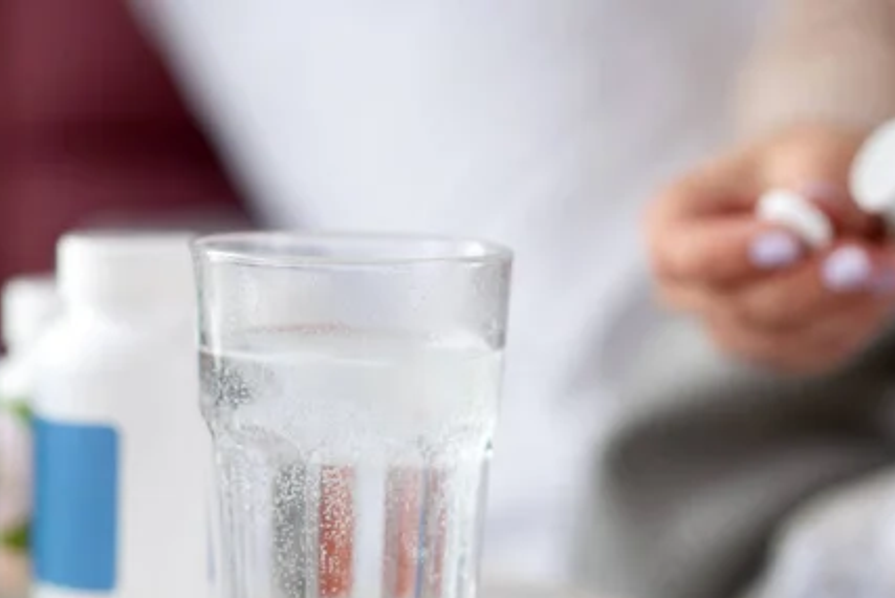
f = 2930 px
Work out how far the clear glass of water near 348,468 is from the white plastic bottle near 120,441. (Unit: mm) Best guess: 110 mm.
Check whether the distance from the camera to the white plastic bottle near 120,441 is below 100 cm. yes
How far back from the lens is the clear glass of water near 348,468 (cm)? Somewhere near 73.4 cm.
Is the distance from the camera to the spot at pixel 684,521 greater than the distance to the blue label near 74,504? yes
